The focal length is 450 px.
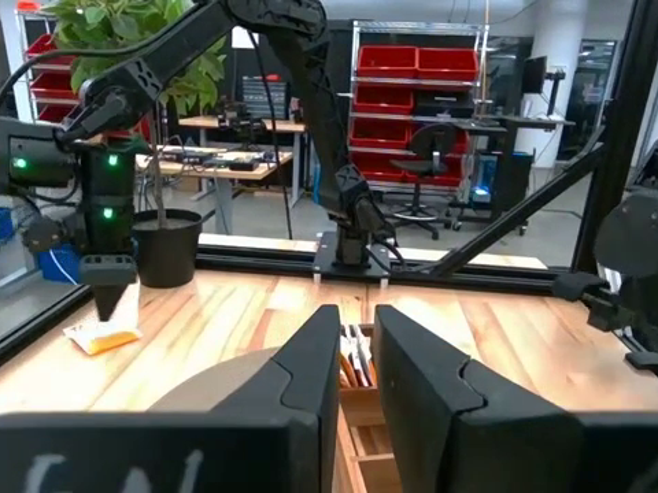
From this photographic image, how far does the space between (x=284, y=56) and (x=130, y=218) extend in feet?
0.92

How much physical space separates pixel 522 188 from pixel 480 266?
3.16 metres

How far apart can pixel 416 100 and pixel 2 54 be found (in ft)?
14.05

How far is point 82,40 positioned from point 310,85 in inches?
11.38

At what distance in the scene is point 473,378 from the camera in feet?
0.23

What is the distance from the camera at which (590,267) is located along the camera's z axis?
0.68m

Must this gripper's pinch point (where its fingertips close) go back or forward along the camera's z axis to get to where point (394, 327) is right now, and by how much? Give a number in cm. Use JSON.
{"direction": "back", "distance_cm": 1.9}

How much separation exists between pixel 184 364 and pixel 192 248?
231mm

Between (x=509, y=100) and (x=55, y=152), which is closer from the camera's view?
(x=55, y=152)

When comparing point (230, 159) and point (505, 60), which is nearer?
point (230, 159)

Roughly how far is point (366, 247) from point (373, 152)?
10.133 ft

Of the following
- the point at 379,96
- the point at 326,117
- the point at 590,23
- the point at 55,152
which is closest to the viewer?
the point at 55,152

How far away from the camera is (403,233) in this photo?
352.5 cm

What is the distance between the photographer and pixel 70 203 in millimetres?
467

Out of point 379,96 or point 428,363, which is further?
point 379,96

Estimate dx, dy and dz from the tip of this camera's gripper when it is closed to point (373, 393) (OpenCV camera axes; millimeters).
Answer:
(31, 108, 276)

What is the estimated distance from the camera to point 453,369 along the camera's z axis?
7.2 cm

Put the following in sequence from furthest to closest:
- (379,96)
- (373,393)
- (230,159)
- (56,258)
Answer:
(379,96) > (56,258) > (230,159) > (373,393)

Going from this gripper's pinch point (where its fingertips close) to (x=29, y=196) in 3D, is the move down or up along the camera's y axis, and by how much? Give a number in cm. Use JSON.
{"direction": "up", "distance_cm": 7.1}

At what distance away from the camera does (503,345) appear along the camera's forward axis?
0.56 m

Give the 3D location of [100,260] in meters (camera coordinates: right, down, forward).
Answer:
(-0.240, 0.015, 0.457)

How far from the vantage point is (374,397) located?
38.7 cm

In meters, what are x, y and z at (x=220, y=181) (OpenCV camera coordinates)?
(-0.561, -0.333, 2.265)

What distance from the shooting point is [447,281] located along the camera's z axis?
2.337ft

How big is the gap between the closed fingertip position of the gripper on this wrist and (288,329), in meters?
0.47

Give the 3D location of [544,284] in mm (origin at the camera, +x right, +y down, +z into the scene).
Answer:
(342, 60, 710)

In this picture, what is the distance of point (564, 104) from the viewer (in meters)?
4.36
